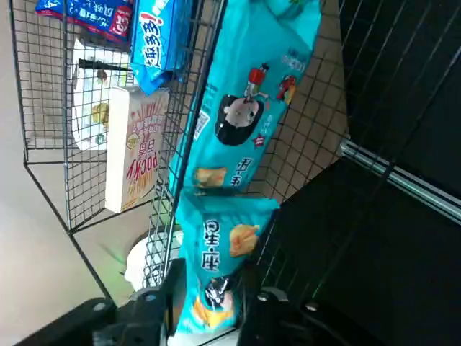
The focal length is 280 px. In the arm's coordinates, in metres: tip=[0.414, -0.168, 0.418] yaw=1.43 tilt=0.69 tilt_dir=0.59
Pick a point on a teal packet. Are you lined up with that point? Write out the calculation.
Teal packet: at (223, 227)
Going straight down, the gripper lands at: (215, 270)
Gap right in the image ≈ 0.010 m
Gap up in the image ≈ 0.024 m
Image right, in the arm's axes = (cos(yaw), sin(yaw)) = (cos(1.43), sin(1.43)) = (0.140, 0.990)
Image up, in the arm's axes = (-sin(yaw), cos(yaw)) = (-0.990, 0.140)
Move = gap right × image right + gap up × image up = 0.010 × (0.140, 0.990) + 0.024 × (-0.990, 0.140) = (-0.022, 0.013) m
New position = tip + move = (0.414, -0.168) + (-0.022, 0.013) = (0.392, -0.155) m
Distance to move = √((-0.022)² + 0.013²) = 0.026 m
Lined up (within 0.02 m)? 0.026 ≥ 0.02, so no
